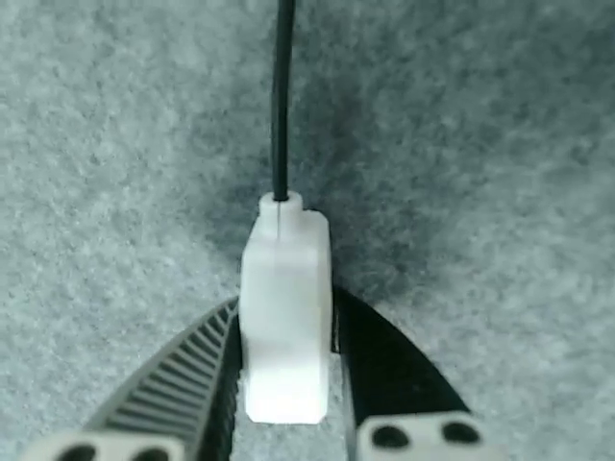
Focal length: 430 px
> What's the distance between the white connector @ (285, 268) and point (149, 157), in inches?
2.3
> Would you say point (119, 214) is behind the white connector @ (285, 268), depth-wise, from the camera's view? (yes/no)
Yes
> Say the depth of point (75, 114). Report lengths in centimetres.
12.8
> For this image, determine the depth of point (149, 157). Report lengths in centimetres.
12.6
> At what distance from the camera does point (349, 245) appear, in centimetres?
11.8
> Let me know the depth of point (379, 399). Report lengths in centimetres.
8.3
